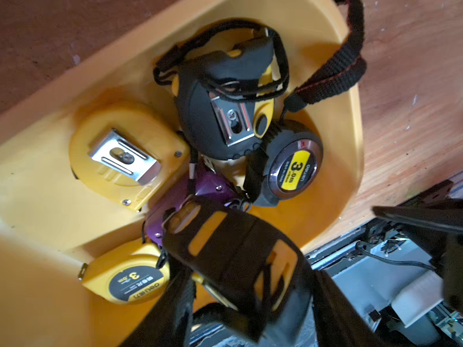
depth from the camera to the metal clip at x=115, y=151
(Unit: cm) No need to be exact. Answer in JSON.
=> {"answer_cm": 11}
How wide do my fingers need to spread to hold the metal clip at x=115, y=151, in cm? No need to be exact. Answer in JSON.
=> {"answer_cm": 2}
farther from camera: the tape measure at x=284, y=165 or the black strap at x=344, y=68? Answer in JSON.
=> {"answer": "tape measure"}
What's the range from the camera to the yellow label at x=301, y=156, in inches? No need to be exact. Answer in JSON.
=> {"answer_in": 6}
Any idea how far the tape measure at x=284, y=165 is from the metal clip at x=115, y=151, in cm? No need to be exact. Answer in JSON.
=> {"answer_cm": 11}
